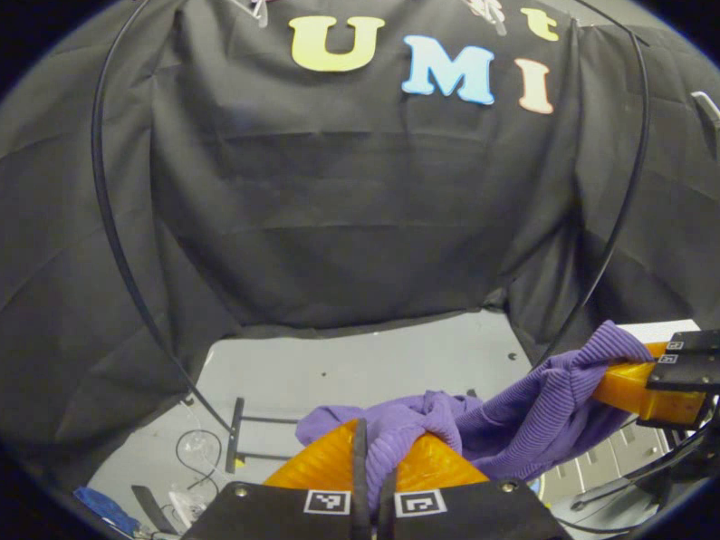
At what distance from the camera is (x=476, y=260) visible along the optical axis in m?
1.06

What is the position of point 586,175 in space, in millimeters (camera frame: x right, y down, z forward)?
(886, -427, 818)

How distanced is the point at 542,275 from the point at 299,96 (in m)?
1.25

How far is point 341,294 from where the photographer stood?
1.07 metres

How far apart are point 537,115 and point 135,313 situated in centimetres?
149.9

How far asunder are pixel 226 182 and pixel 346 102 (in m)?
0.47

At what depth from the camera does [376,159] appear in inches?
32.42

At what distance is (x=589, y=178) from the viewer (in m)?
0.82

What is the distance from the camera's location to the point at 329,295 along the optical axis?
42.07 inches

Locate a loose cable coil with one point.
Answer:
(192, 446)

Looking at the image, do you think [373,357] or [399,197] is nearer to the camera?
[399,197]

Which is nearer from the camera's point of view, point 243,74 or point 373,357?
point 243,74

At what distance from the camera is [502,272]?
1113mm

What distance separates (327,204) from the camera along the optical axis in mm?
891

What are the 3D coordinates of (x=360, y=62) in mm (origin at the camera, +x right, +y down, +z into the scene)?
(-5, -724, 668)

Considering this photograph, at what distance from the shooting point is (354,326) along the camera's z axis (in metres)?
1.26

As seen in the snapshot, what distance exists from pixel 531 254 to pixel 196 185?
129.8 centimetres
